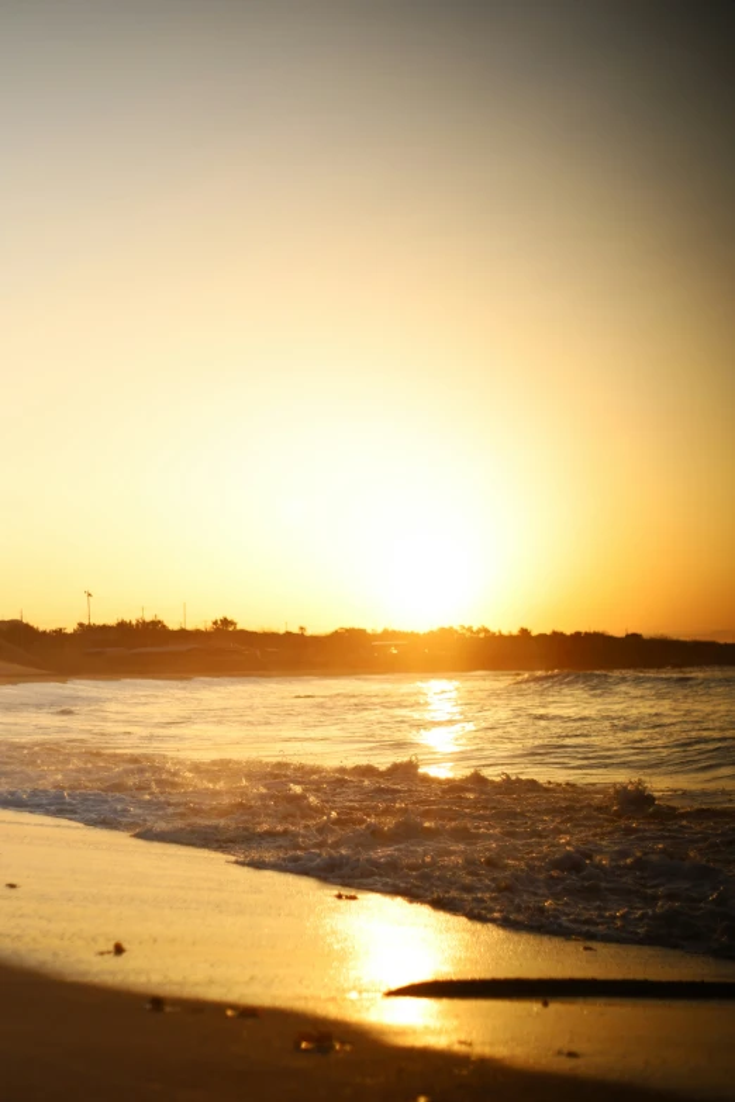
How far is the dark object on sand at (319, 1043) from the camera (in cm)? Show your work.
Opposite edges: (294, 1041), (350, 1046)
Physical span ≈ 22.9 cm
Span in pixels = sqrt((350 - 294)^2 + (1046 - 1041)^2) = 56 px
Focal length ≈ 1000 px
Distance = focal length * physical span / span in pixels = 1000 * 22.9 / 56 = 408.9 cm
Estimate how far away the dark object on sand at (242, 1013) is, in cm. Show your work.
Opposite edges: (224, 1013), (259, 1013)
Physical span ≈ 15.7 cm
Span in pixels = 259 - 224 = 35 px
Distance = focal length * physical span / span in pixels = 1000 * 15.7 / 35 = 448.6 cm
